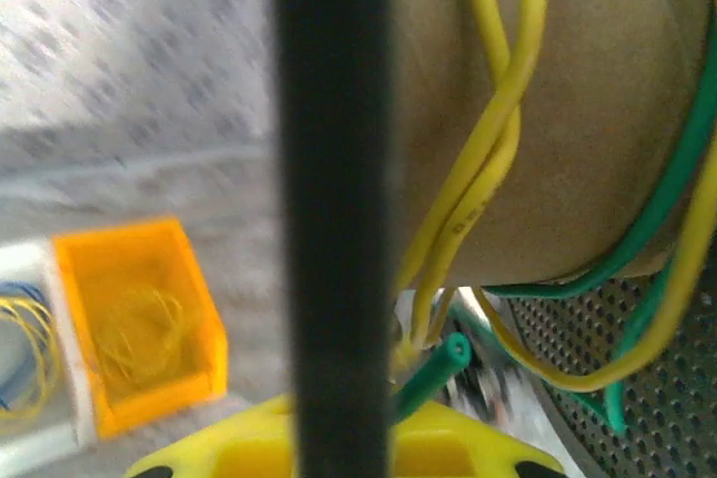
Measured end to end, the orange bin is approximately 18.2 centimeters.
The estimated width of the orange bin is 12.1 centimeters.
In camera coordinates, the orange bin has a depth of 52.1 centimeters.
